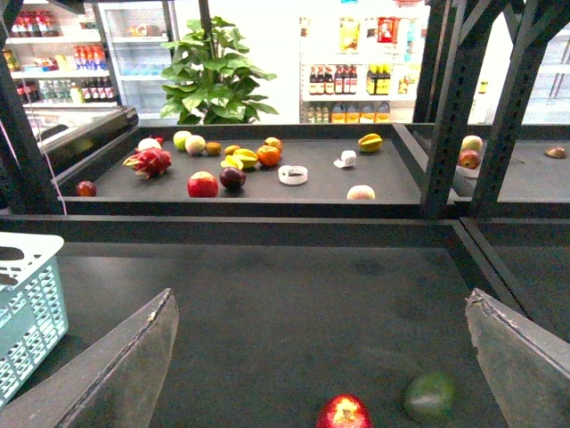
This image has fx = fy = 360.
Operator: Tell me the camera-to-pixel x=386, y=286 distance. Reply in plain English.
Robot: The estimated depth of pixel x=386, y=286 from the camera is 29.1 inches.
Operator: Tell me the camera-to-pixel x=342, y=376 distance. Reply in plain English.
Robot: The estimated depth of pixel x=342, y=376 from the camera is 22.3 inches.
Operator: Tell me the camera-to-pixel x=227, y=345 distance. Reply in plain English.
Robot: The estimated depth of pixel x=227, y=345 from the camera is 24.7 inches.
